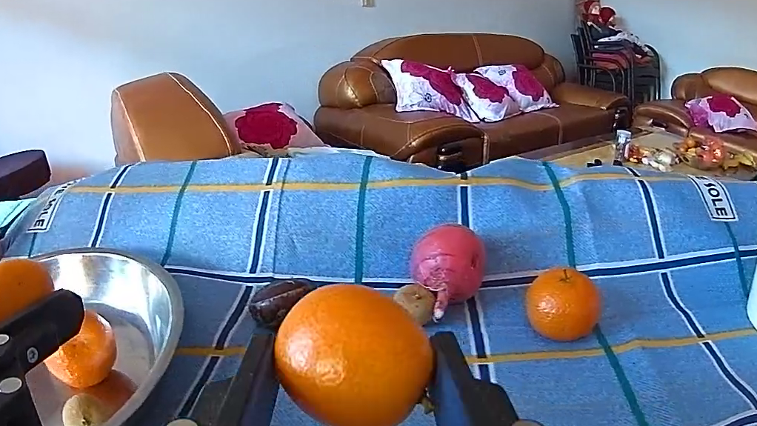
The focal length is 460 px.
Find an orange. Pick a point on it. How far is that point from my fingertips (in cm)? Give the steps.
Where the fingertips would meet: at (353, 351), depth ~ 12.9 cm
Orange: at (354, 359), depth ~ 9.9 cm
Forward = object depth - fingertip depth = 9.9 - 12.9 = -3.0 cm
Right of the fingertips ~ 0.0 cm
Down from the fingertips ~ -0.7 cm
Total distance = sqrt(forward**2 + right**2 + down**2) = sqrt((-3.0)**2 + 0.0**2 + (-0.7)**2) = 3.1 cm
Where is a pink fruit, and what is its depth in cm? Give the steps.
Pixel: (449, 255)
Opposite edges: (426, 233), (469, 297)
Size in pixels = sqrt((469 - 426)**2 + (297 - 233)**2) = 77 px
Real size ~ 4.9 cm
Distance = focal length * real size / size in pixels = 460 * 4.9 / 77 = 29.3 cm
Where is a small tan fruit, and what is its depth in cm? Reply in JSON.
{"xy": [83, 413], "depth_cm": 18.4}
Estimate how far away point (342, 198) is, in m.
0.350
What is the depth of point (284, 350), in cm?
10.5
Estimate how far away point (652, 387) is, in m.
0.197
